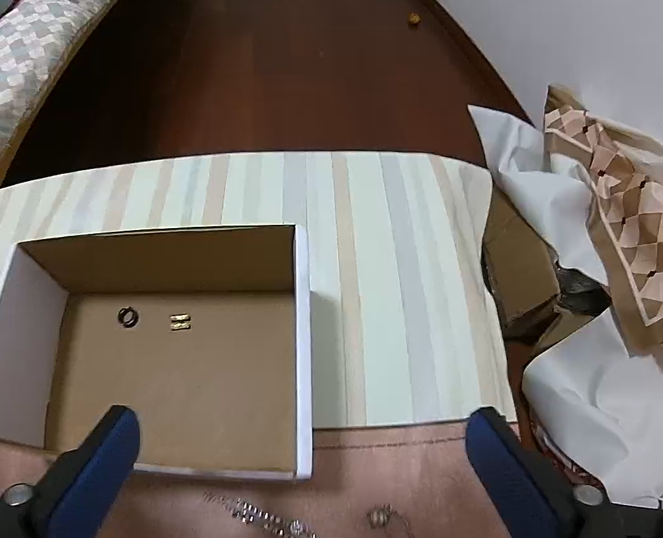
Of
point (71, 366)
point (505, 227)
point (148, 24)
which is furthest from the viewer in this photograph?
point (148, 24)

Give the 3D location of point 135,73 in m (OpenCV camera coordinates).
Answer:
(-0.660, -0.692, 1.136)

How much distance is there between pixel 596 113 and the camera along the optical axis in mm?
689

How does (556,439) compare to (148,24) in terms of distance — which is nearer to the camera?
(556,439)

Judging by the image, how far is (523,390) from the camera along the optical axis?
0.62 meters

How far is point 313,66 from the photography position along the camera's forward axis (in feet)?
3.78

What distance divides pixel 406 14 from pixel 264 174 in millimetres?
1535

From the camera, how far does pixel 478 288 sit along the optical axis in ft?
0.90

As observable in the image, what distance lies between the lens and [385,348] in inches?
9.54

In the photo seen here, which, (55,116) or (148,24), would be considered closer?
(55,116)

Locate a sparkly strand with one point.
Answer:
(291, 536)

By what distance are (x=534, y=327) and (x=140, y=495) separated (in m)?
0.67

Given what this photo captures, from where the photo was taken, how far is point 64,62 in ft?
1.73

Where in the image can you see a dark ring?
(128, 317)

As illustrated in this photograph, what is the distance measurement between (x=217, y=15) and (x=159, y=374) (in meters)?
1.64

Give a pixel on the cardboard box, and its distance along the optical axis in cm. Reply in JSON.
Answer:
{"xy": [305, 343], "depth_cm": 16.7}

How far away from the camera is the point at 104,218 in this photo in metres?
0.28

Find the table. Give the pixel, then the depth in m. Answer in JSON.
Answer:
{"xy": [402, 246], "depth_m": 0.281}

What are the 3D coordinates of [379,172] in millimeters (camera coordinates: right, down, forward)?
(39, -78, 315)

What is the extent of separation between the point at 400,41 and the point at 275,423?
1.44m

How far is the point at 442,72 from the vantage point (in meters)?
1.19
